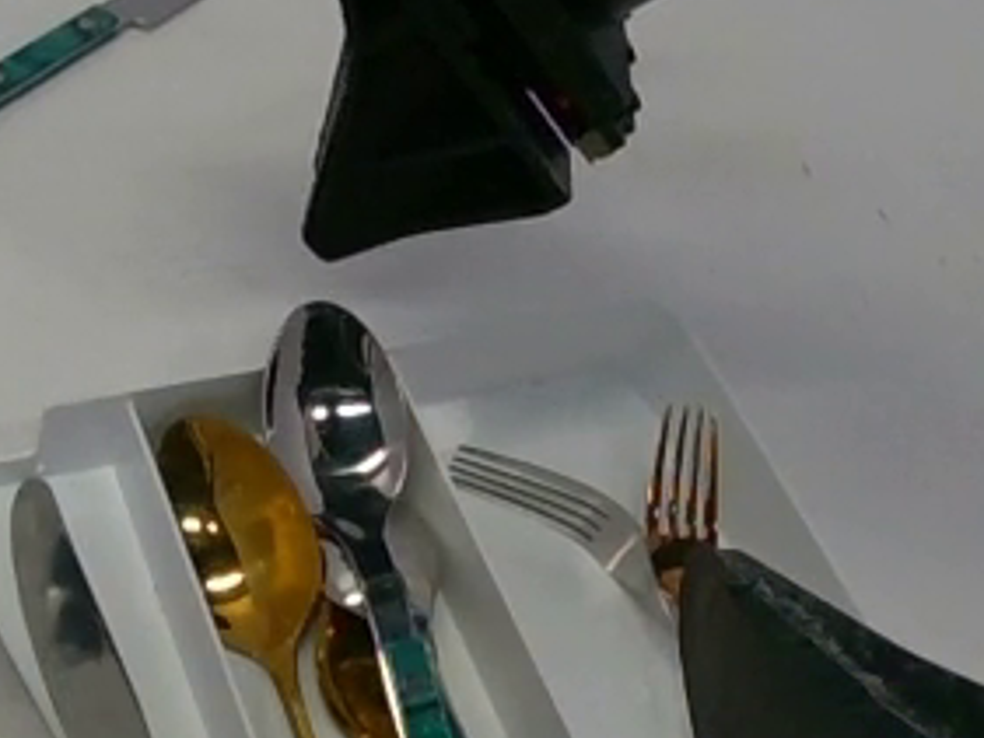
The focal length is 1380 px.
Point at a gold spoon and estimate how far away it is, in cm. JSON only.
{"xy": [239, 512], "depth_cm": 36.4}
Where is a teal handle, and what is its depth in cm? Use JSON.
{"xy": [92, 29], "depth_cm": 49.5}
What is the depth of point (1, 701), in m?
0.34
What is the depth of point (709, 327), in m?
0.50
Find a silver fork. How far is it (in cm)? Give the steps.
Pixel: (614, 536)
Edge pixels: (462, 447), (654, 570)
Size in pixels = sqrt((654 - 462)**2 + (570 - 447)**2) = 228 px
Actual size ~ 6.9 cm
Depth = focal length * actual size / size in pixels = 1380 * 6.9 / 228 = 41.8 cm
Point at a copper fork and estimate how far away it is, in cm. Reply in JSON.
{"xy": [684, 473], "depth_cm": 41.4}
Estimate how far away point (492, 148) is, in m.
0.34
